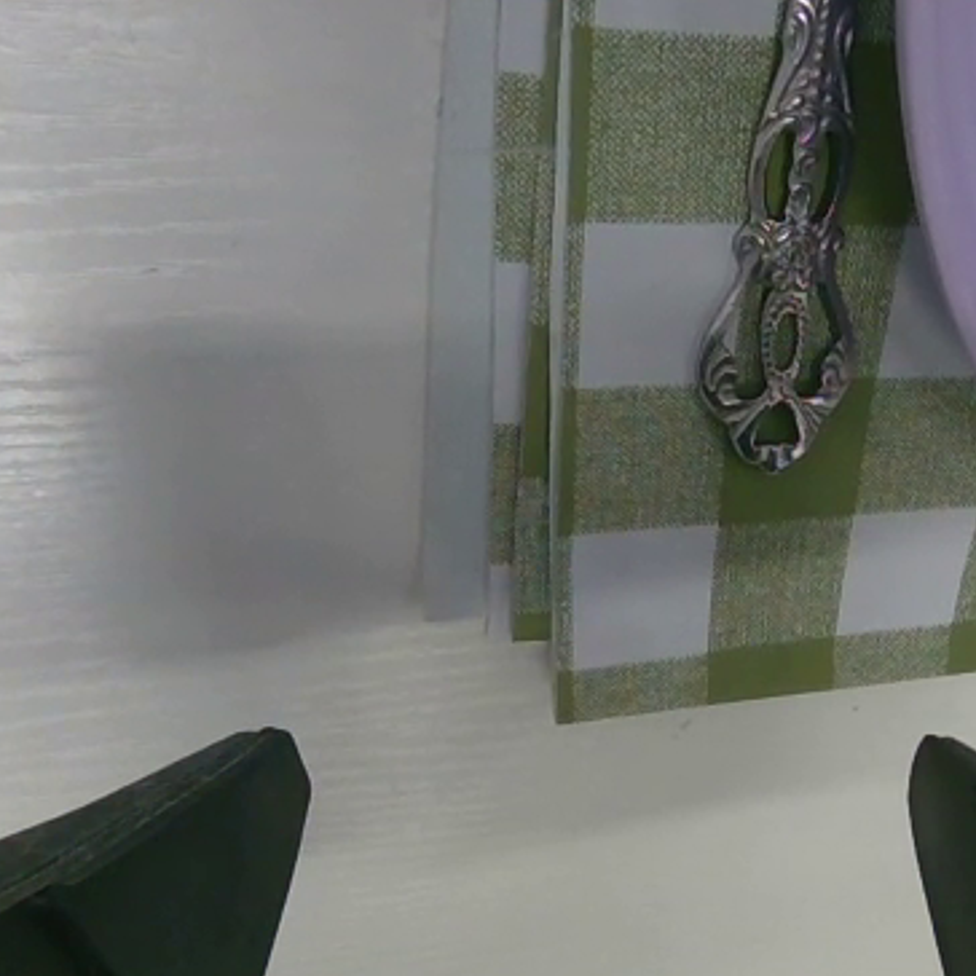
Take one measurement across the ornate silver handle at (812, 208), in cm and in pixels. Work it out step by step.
Real size ≈ 5.7 cm
Edges: (752, 462), (846, 71)
Size in pixels = √((846 - 752)² + (462 - 71)²) = 402 px
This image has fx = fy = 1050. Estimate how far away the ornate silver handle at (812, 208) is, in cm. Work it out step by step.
Depth = focal length × real size / size in pixels = 1050 × 5.7 / 402 = 14.9 cm
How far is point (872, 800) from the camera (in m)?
0.224
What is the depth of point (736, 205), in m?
0.150
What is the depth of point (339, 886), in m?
0.199
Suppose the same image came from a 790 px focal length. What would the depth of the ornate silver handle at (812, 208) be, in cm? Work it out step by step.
Depth = focal length × real size / size in pixels = 790 × 5.7 / 402 = 11.2 cm
